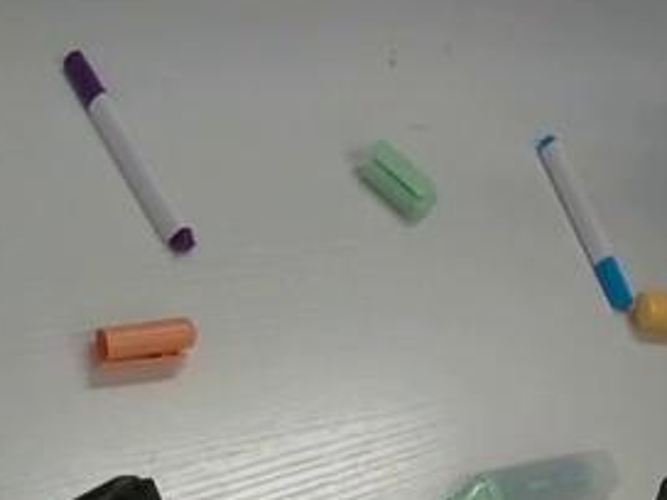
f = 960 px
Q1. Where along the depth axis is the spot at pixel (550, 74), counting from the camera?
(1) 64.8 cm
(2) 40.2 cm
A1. (1)

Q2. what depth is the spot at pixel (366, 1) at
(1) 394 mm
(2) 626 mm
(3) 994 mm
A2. (2)

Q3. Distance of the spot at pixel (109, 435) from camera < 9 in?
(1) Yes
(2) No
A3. (2)

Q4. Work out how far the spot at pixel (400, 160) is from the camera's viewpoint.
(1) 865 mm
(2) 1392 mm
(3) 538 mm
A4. (3)

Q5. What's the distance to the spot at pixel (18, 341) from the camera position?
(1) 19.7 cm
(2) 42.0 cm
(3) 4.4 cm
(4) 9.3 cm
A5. (2)

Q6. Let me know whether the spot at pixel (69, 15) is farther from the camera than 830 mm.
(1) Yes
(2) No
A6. (2)

